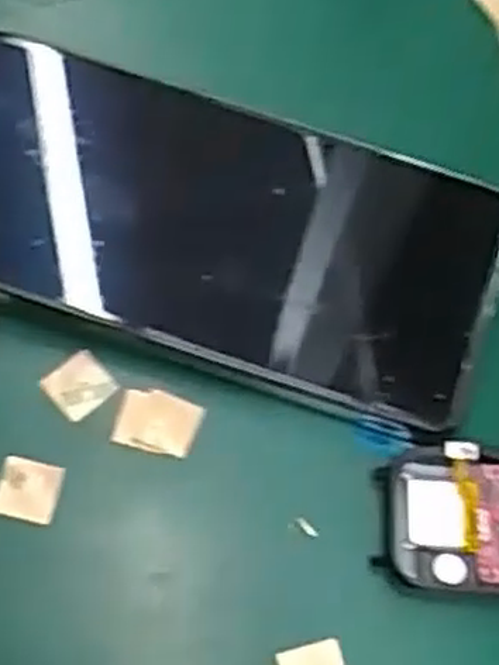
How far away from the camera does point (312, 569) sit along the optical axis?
0.250 m

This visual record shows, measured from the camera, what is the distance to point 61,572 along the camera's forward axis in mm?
245

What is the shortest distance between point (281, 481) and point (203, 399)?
3.0 centimetres

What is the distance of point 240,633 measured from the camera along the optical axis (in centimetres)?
24.2

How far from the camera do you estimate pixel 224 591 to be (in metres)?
0.246

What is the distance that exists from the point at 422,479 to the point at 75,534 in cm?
8.9

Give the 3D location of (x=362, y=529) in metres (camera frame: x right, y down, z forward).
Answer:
(0.029, 0.050, 0.252)

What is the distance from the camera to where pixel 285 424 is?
265 mm

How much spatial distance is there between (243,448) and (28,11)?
0.156 metres

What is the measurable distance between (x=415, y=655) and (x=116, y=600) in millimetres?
75

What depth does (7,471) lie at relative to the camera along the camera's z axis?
0.838ft

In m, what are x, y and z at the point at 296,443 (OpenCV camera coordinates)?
(0.012, 0.029, 0.262)

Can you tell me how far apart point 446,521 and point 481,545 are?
1.0 cm

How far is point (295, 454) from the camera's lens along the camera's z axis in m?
0.261

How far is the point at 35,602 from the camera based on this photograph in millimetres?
242

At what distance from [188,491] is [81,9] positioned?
16.1cm

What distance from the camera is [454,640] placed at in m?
0.242

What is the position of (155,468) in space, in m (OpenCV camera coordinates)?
(-0.025, 0.036, 0.260)
